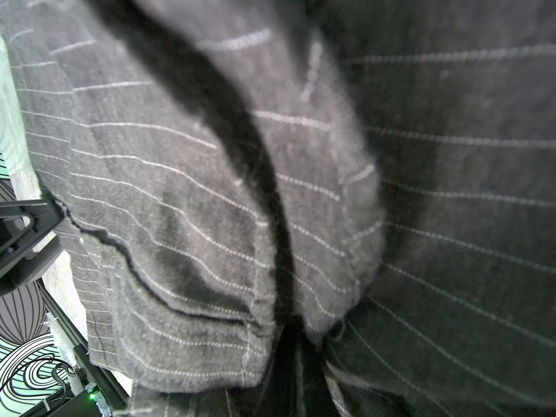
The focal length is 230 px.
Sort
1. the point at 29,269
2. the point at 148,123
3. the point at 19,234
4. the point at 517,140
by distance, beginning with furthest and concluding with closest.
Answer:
the point at 29,269, the point at 19,234, the point at 148,123, the point at 517,140

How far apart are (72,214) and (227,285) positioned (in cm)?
13.1

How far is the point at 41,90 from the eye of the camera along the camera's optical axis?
0.128m

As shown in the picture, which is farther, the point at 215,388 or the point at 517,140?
the point at 215,388

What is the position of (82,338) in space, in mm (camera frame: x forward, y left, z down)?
(394, 306, 192)

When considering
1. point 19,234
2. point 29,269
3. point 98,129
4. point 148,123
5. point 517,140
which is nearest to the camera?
point 517,140

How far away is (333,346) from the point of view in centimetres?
8.3

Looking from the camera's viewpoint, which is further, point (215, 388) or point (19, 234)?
point (19, 234)

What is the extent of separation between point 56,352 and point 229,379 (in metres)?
0.767

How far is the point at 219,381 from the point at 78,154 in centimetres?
11.9

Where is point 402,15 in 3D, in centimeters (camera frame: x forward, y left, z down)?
(4.3, -2.4, -3.5)

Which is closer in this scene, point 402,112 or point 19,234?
point 402,112

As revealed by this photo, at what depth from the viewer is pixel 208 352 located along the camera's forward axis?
3.91 inches

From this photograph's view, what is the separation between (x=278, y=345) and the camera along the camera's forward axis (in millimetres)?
81

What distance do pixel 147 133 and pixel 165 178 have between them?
1.4 centimetres

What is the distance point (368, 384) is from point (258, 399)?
4.0 cm

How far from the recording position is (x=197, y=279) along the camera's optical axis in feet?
0.322

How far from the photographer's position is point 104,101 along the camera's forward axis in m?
0.085

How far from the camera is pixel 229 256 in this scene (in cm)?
8.8

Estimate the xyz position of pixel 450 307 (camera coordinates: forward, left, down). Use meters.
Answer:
(0.065, -0.050, 0.027)

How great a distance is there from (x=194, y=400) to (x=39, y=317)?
27.24 inches

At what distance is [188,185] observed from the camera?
0.078 m

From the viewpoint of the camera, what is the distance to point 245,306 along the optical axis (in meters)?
0.093
